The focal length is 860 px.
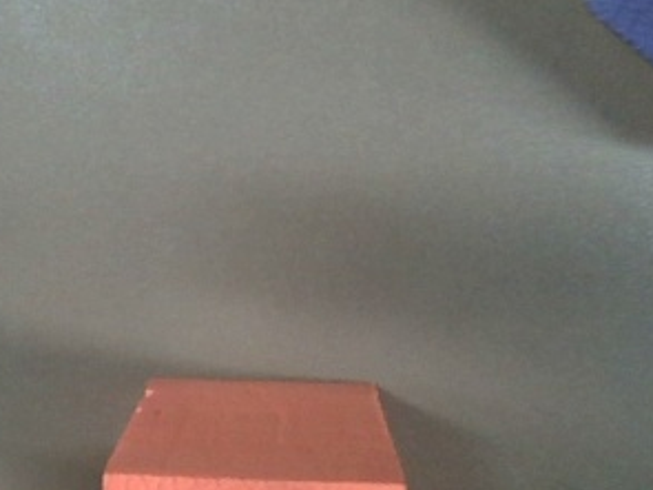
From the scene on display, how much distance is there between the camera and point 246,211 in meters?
0.217

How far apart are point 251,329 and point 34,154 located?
0.233ft

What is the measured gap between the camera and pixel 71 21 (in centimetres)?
20.6

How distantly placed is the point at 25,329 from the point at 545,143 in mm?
140

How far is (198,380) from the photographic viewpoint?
8.79 inches

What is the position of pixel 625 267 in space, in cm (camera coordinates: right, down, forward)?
(7.4, 0.6, 22.5)

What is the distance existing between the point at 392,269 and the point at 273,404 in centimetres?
4.6

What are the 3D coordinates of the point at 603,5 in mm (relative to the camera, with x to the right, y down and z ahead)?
(61, -54, 205)

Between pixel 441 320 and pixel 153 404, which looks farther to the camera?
pixel 441 320

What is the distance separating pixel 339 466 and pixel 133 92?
0.103m

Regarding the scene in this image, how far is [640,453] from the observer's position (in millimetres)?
235

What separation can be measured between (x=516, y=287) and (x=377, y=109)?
0.057 m

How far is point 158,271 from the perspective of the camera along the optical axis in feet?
0.716

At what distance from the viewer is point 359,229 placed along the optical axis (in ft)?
0.720

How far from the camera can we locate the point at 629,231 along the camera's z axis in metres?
0.224

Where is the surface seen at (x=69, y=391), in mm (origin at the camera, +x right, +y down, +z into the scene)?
(-69, 39, 222)

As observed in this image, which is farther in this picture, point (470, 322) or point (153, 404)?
point (470, 322)

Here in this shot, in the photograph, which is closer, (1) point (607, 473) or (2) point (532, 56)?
(2) point (532, 56)

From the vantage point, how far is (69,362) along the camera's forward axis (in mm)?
221

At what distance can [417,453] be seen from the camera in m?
0.231

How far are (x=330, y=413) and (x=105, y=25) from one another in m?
0.108
